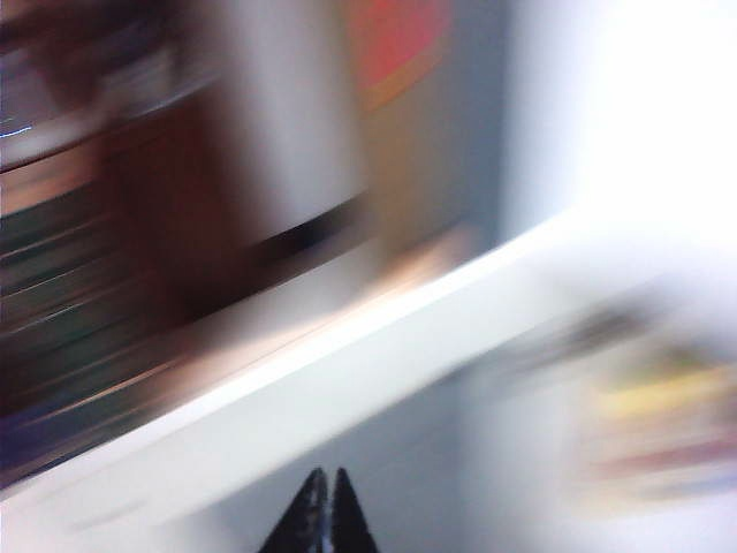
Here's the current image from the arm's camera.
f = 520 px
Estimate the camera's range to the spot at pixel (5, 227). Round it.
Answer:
approximately 1.3 m
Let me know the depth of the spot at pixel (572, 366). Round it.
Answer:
approximately 0.5 m
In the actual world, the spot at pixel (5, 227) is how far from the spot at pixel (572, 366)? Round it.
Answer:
approximately 1.3 m
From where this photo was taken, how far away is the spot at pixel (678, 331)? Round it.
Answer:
approximately 0.5 m
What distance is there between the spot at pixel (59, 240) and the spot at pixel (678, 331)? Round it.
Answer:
approximately 1.3 m
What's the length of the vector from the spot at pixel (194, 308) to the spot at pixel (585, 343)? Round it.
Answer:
approximately 1.6 m
